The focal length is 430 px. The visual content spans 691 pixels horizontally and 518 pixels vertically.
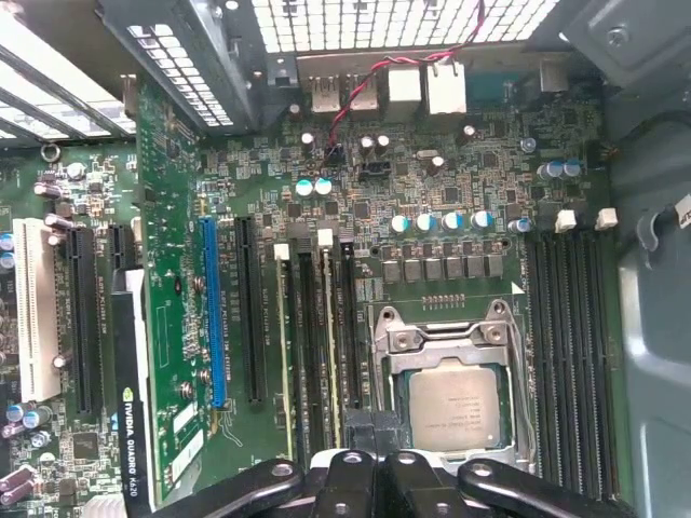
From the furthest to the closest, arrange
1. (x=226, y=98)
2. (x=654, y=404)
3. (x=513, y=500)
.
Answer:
(x=654, y=404)
(x=226, y=98)
(x=513, y=500)

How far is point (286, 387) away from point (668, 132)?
0.665ft

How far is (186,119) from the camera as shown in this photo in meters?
0.185

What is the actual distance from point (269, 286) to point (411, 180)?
8.9cm

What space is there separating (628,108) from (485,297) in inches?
4.36

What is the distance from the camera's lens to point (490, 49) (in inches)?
7.19

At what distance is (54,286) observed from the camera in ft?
0.681

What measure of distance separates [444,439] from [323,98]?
174 millimetres

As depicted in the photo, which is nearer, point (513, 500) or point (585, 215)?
point (513, 500)

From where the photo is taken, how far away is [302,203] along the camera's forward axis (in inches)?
8.46

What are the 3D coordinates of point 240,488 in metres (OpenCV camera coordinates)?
(-0.023, 0.050, 0.096)

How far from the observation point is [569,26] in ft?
0.542

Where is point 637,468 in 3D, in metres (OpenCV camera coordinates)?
(0.146, 0.101, 0.211)

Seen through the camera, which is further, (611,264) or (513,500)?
(611,264)

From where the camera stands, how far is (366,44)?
17.6cm

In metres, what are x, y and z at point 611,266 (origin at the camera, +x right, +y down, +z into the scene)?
(0.138, 0.000, 0.218)

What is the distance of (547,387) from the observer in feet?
0.698

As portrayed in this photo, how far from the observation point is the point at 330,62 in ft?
0.608

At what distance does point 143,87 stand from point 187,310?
0.085m

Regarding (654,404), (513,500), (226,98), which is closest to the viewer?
(513,500)

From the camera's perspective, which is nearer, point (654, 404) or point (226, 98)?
point (226, 98)

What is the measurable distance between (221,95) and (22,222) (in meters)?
0.116

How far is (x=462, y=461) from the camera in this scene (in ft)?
0.678
